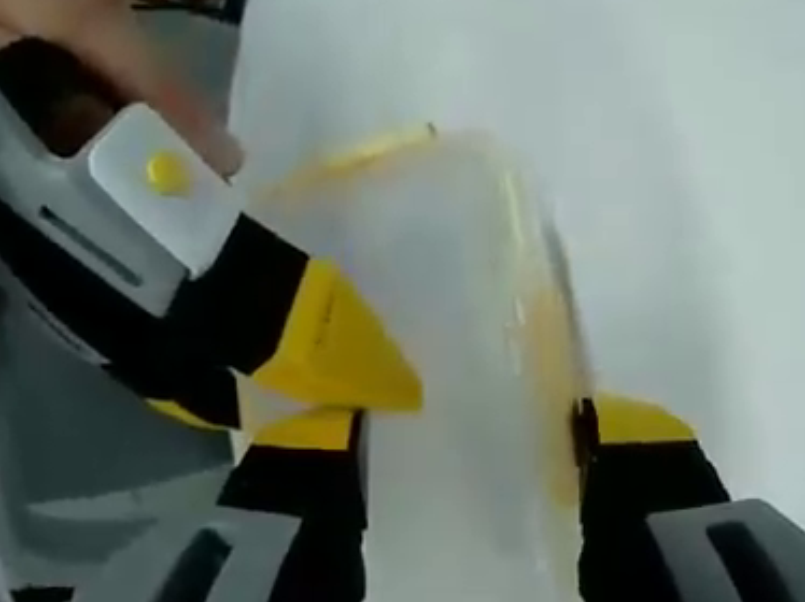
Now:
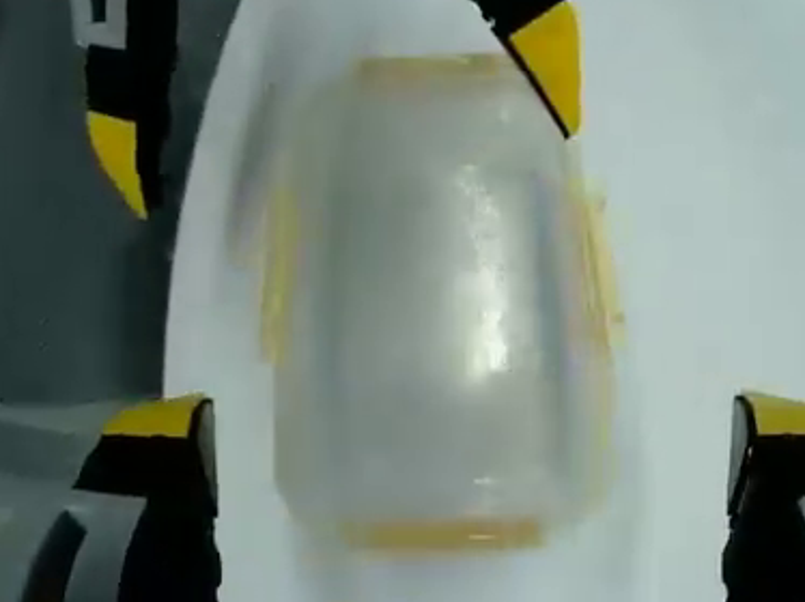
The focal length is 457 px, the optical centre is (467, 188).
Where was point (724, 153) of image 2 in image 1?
[778, 127]
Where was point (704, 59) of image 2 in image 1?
out of view
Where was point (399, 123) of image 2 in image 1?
[387, 183]
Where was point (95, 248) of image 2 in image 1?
hidden
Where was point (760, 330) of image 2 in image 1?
out of view
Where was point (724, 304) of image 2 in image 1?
[788, 337]
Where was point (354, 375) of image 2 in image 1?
[383, 454]
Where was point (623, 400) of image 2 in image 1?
hidden
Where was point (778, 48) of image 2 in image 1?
out of view
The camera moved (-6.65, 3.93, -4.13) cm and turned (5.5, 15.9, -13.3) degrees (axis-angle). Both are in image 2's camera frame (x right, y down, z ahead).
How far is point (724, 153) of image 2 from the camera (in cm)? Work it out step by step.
In image 1: (778, 127)
Lens distortion: too large to triangulate
Depth: about 24.8 cm
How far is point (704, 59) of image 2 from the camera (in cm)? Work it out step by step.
In image 1: out of view, so can't triangulate
Depth: about 28.2 cm
